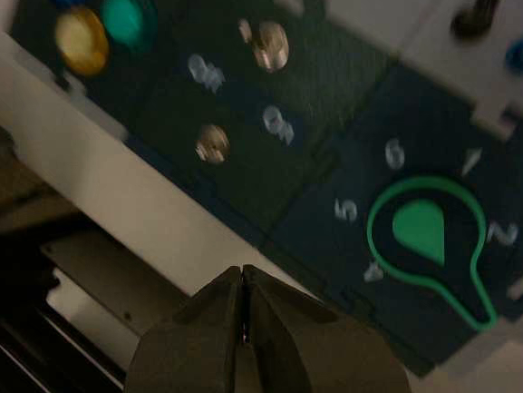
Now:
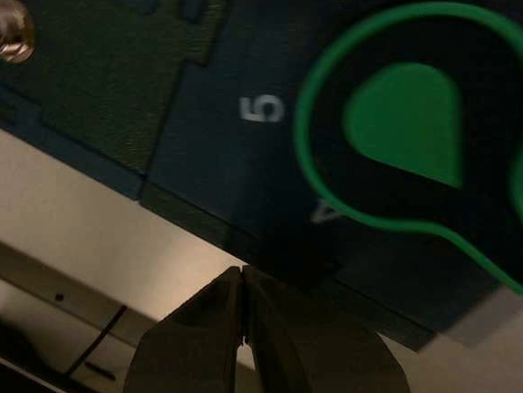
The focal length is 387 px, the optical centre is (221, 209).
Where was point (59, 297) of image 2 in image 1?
[127, 316]
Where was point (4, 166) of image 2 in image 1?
[149, 181]
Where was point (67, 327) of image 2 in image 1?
[128, 345]
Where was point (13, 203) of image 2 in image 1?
[144, 212]
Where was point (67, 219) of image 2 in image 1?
[185, 230]
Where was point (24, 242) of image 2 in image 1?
[140, 246]
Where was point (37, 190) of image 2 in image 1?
[169, 203]
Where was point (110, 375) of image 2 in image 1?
out of view
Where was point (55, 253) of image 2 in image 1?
[164, 259]
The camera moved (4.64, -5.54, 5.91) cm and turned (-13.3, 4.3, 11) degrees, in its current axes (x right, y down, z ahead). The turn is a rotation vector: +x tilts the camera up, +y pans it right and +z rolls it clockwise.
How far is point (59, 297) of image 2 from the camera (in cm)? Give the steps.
Match in image 1: (127, 316)
Lens distortion: small
Without the rotation = (127, 316) rotated by (13.3, -4.3, -11) degrees = (114, 243)
Parallax in x = 114 - 59 = 55 px
Pixels from centre = 114 - 221 = -107 px
Depth = (focal length × move right - pixels from centre × move ahead) / parallax = (387 × 4.64 - (-107) × 5.91) / 55 = (1795.68 - (-632.37)) / 55 = 2428.05 / 55 = 44.1 cm
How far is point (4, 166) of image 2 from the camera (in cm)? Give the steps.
Match in image 1: (149, 181)
Lens distortion: small
Without the rotation = (149, 181) rotated by (13.3, -4.3, -11) degrees = (102, 105)
Parallax in x = 102 - 4 = 98 px
Pixels from centre = 102 - 221 = -119 px
Depth = (focal length × move right - pixels from centre × move ahead) / parallax = (387 × 4.64 - (-119) × 5.91) / 98 = (1795.68 - (-703.29)) / 98 = 2498.97 / 98 = 25.5 cm
